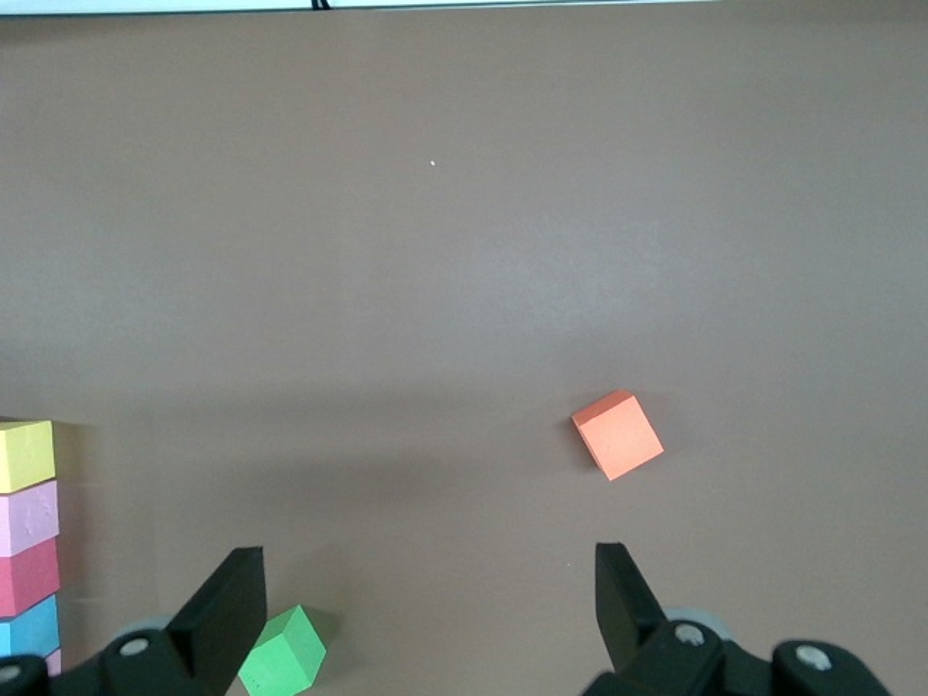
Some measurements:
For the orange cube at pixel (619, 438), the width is 0.063 m.
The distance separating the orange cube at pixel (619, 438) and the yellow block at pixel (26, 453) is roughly 0.597 m.
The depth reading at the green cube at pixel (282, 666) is 0.551 m.
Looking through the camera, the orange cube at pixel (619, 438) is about 0.539 m away.
